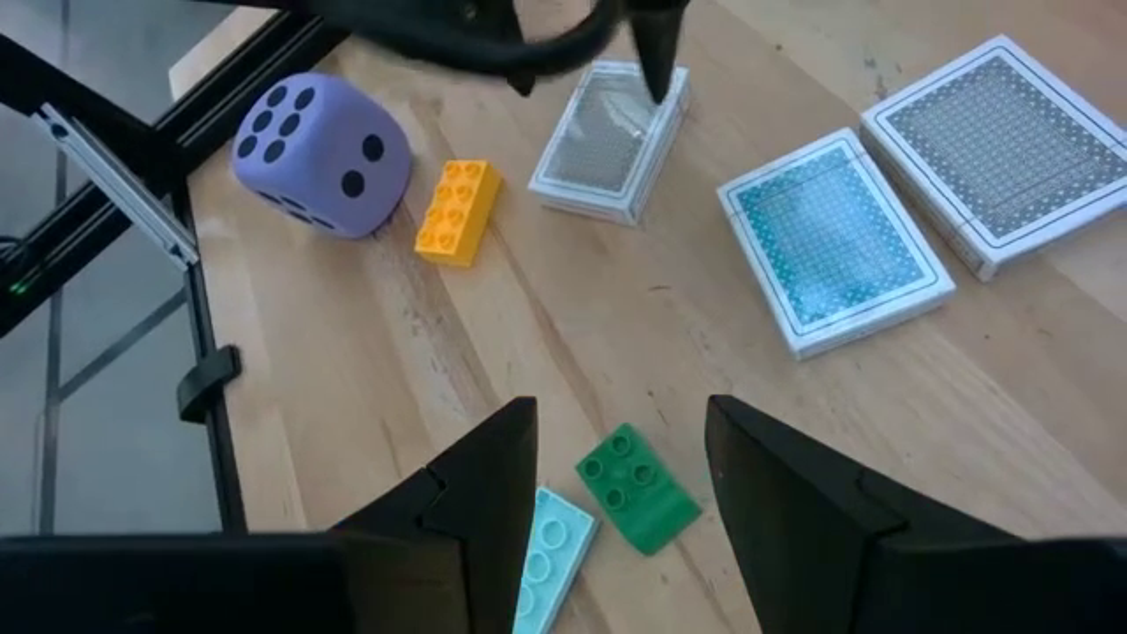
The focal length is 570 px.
will need to grip the green brick at (638,485), how wide is it
Give it in centimeters. Format: JSON
=> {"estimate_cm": 3.1}
will need to grip the teal card at (837,238), how wide is it
Give it in centimeters. Format: JSON
=> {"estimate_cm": 6.7}
what depth is the teal card at (837,238) at
Give it in centimeters. Format: JSON
=> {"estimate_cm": 24.6}
Please estimate how far the green brick at (638,485) lies from the pale teal brick at (555,546). Give it in centimeters. Format: JSON
=> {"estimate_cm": 4.8}
How long is the green brick at (638,485)? Give it in centimeters. Format: JSON
=> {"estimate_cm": 5.0}
Camera distance of the pale teal brick at (555,546)? Give it in centimeters. Format: JSON
=> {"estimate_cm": 25.3}
